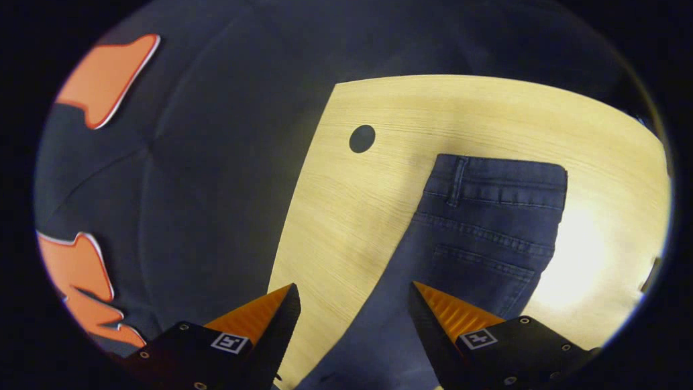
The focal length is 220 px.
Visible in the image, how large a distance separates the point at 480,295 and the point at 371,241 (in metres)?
0.177

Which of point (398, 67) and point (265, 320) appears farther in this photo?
point (398, 67)

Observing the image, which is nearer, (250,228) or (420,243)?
(420,243)

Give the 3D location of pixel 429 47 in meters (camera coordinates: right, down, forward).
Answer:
(0.182, -0.371, 0.340)

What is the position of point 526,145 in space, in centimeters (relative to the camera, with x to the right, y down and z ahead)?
(21.2, -6.7, 18.1)

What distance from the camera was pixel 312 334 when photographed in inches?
13.85

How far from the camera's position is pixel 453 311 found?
94mm

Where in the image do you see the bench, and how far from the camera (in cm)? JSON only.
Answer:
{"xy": [373, 187], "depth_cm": 32.6}

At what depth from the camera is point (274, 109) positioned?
336 millimetres

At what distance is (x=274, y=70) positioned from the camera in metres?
0.299

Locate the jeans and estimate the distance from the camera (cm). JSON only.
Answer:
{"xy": [487, 221], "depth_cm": 20.2}

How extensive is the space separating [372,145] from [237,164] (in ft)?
0.742

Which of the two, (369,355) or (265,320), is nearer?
(265,320)

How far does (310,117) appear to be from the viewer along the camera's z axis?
0.413 m

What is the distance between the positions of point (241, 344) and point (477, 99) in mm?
360

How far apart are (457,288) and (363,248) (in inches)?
6.14

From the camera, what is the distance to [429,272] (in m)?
0.236

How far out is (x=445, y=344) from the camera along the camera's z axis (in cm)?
6.9

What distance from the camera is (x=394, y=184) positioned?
0.301 metres
